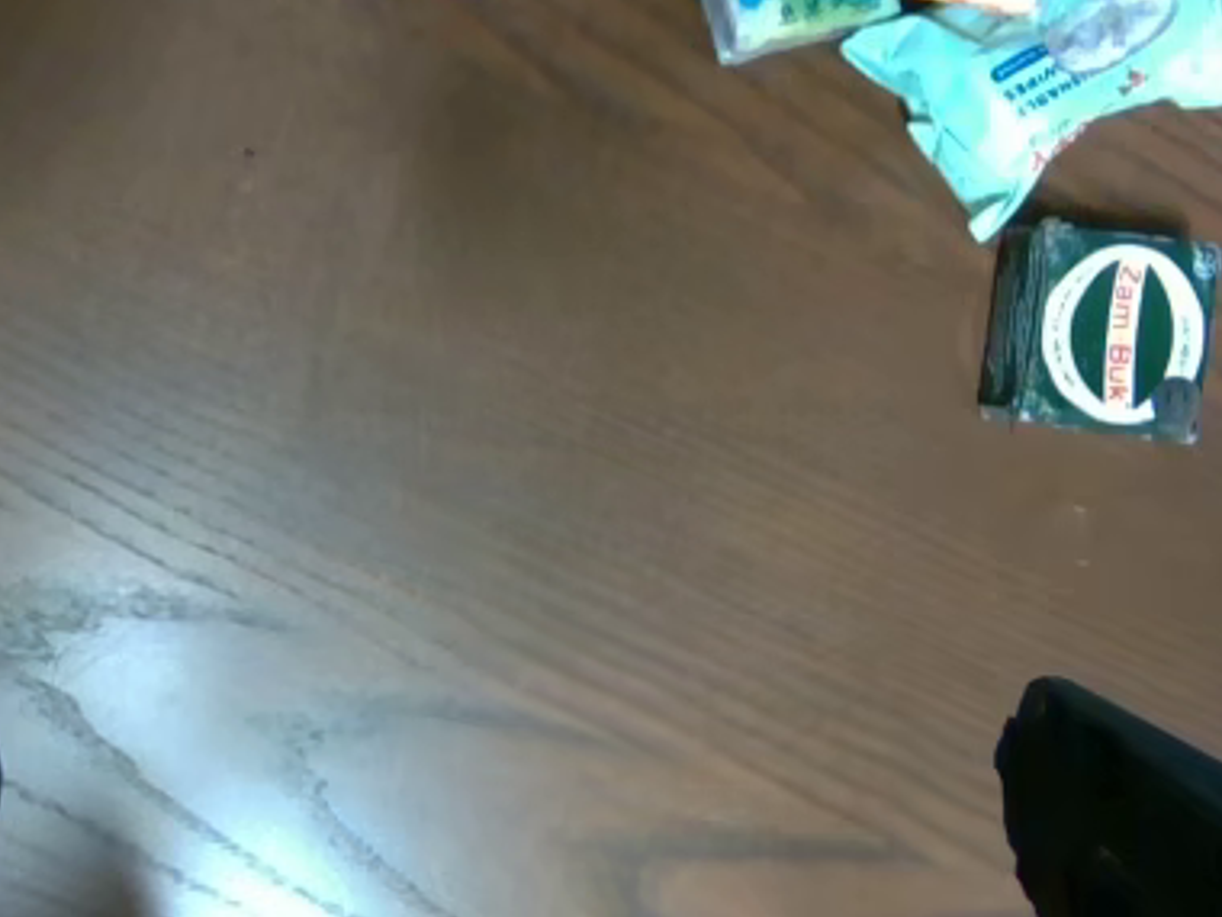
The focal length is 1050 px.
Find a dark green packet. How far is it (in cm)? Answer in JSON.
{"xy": [1107, 294], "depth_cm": 32.3}
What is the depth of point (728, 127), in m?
0.33
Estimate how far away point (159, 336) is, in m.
0.31
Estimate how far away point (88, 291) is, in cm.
31.1
